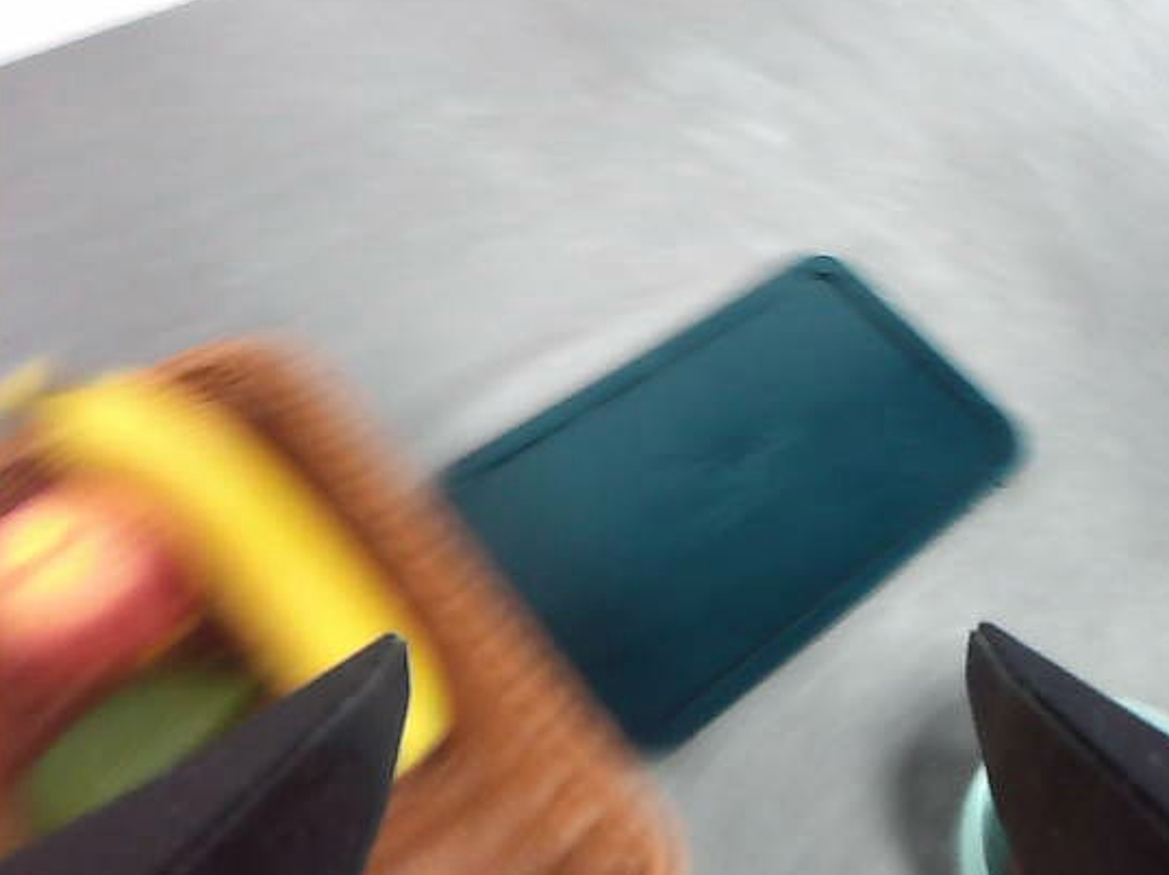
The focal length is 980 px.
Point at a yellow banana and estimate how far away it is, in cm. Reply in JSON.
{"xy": [300, 593], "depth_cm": 36.8}
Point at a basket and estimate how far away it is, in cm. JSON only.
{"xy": [529, 832], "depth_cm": 36.3}
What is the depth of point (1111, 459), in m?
0.509
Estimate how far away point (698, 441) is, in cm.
47.7
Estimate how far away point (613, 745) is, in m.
0.400
